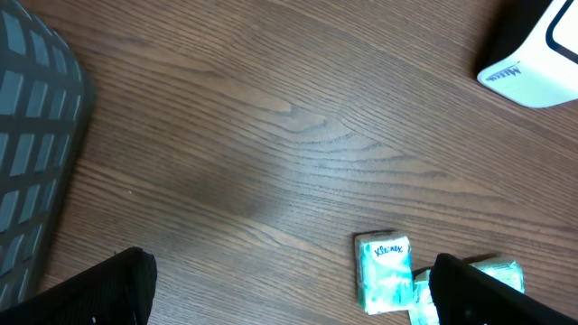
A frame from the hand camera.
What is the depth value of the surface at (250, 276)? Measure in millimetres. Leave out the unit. 297
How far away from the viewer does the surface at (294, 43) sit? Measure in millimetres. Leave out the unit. 290
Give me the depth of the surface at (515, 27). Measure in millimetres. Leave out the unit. 287
